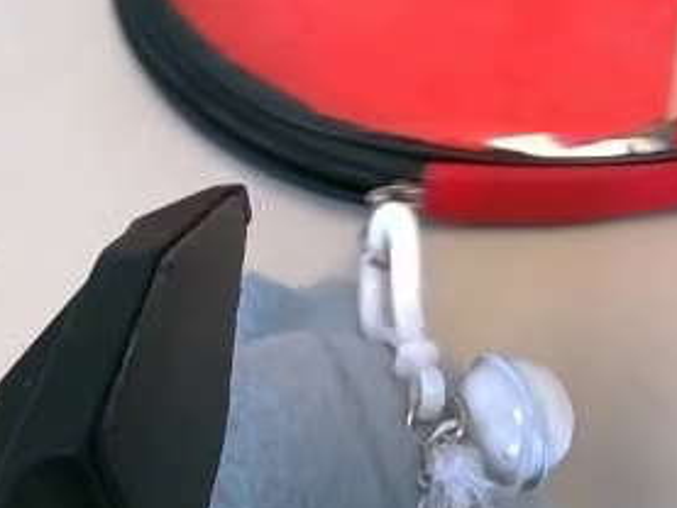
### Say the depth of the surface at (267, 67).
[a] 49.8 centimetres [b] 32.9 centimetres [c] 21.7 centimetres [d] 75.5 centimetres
c

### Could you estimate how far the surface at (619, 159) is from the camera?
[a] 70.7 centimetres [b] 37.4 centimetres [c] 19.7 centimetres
c

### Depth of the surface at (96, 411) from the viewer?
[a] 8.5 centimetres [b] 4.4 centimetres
a

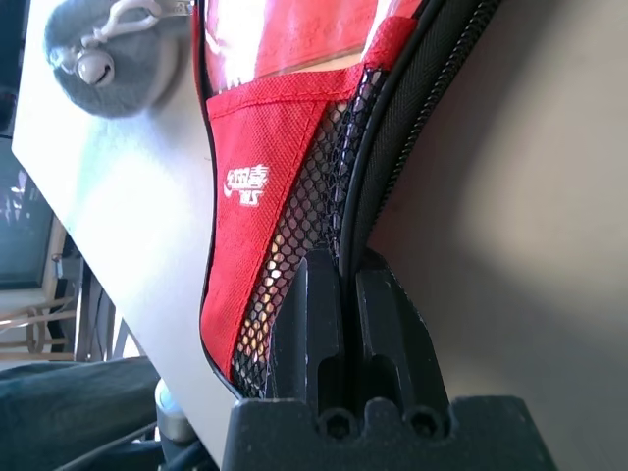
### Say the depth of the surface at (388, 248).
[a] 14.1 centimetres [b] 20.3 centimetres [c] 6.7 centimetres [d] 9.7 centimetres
a

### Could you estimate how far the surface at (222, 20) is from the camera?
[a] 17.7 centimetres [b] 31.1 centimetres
a

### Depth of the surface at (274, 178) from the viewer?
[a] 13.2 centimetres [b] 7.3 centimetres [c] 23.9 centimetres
a

